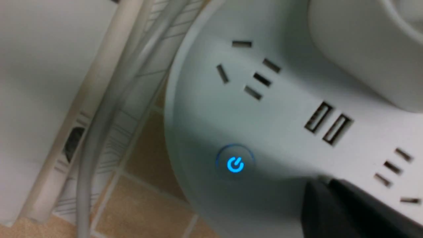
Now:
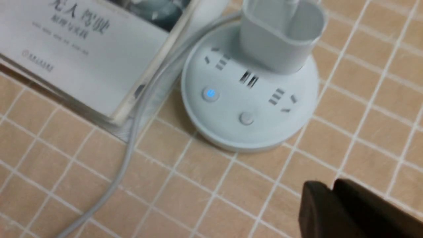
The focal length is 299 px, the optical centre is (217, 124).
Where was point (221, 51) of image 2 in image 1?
[259, 50]
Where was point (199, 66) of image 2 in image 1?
[201, 90]
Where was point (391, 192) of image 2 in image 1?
out of view
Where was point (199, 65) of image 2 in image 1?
[203, 87]
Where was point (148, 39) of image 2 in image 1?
[64, 22]
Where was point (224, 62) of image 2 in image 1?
[268, 81]
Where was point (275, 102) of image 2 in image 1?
[389, 181]
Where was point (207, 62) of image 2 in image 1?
[224, 81]
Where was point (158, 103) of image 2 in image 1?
[123, 146]
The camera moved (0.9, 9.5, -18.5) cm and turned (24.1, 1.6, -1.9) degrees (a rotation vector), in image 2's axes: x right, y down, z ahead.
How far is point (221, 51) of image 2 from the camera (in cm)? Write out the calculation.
In image 1: (259, 50)
Lens distortion: small
Corrected for the turn = (259, 50) rotated by (-24.1, -1.6, 1.9) degrees = (250, 179)
Parallax in y = 179 - 51 = 128 px
Pixels from centre = 179 - 124 = 55 px
Depth = (focal length · move down - pixels from centre · move ahead) / parallax = (299 · 9.5 - 55 · (-18.5)) / 128 = (2840.5 - (-1017.5)) / 128 = 3858 / 128 = 30.1 cm
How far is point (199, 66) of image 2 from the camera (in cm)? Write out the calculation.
In image 1: (201, 90)
Lens distortion: small
Corrected for the turn = (201, 90) rotated by (-24.1, -1.6, 1.9) degrees = (191, 218)
Parallax in y = 218 - 66 = 152 px
Pixels from centre = 218 - 124 = 94 px
Depth = (focal length · move down - pixels from centre · move ahead) / parallax = (299 · 9.5 - 94 · (-18.5)) / 152 = (2840.5 - (-1739)) / 152 = 4579.5 / 152 = 30.1 cm
